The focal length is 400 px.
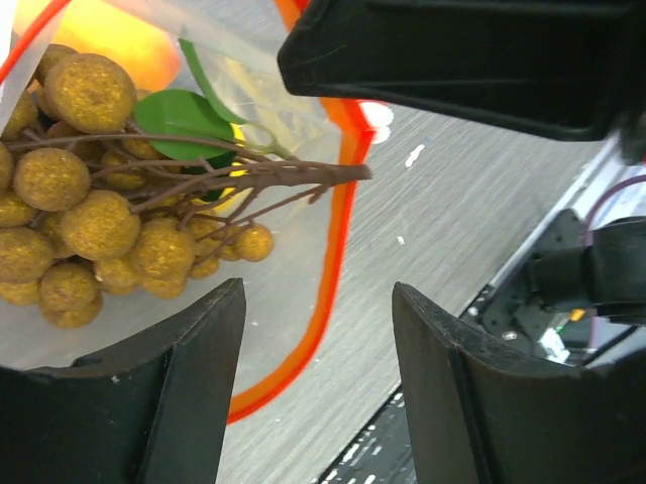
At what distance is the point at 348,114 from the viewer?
5.21 inches

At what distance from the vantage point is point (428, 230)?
1.299ft

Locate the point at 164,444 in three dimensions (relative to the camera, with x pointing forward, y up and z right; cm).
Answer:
(7.3, -3.7, -3.0)

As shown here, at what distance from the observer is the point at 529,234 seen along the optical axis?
17.66 inches

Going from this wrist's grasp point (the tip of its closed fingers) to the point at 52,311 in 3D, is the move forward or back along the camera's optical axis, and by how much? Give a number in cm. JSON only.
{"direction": "forward", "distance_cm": 3.0}

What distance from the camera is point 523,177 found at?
1.510 feet

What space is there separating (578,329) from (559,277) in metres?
0.105

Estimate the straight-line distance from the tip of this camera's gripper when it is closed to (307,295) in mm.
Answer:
189

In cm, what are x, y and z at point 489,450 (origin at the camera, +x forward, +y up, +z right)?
(6.6, -3.5, 2.8)

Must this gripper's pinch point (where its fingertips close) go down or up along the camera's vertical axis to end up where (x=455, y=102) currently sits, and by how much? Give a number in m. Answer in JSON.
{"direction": "up", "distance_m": 0.050}

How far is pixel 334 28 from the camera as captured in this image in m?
0.095

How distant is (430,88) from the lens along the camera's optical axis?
0.095 metres

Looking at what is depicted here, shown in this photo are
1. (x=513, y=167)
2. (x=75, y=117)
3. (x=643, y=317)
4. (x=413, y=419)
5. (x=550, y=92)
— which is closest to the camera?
(x=550, y=92)

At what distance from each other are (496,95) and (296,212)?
0.867 ft

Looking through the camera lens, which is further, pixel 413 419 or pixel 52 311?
pixel 52 311

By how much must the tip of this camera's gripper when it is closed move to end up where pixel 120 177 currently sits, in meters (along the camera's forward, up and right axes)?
(0.009, 0.044, -0.079)

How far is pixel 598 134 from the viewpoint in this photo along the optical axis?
0.077 metres

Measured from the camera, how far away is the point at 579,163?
505 millimetres

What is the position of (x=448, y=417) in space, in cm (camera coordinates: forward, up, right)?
(8.2, -3.6, 2.6)

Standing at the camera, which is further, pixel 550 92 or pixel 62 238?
pixel 62 238

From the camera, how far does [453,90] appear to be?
0.303 feet

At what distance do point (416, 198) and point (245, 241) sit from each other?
9.30 inches

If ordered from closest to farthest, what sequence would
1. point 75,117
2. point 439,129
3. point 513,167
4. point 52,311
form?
point 75,117 → point 52,311 → point 439,129 → point 513,167

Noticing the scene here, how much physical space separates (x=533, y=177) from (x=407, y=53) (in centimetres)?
44.2

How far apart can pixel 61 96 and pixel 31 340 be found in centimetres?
20.1

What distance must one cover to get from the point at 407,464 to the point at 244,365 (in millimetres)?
172

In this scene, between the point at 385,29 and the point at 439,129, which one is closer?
the point at 385,29
